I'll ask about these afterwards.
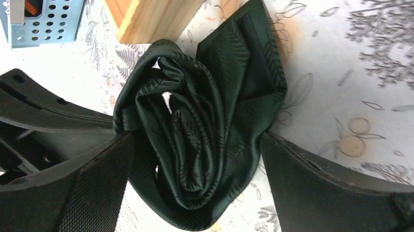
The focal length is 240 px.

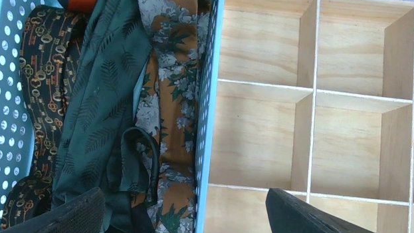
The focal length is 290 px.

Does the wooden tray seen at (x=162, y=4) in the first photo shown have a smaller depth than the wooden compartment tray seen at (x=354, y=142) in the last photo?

Yep

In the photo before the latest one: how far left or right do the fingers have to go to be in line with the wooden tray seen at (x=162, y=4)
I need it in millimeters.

22 to the left

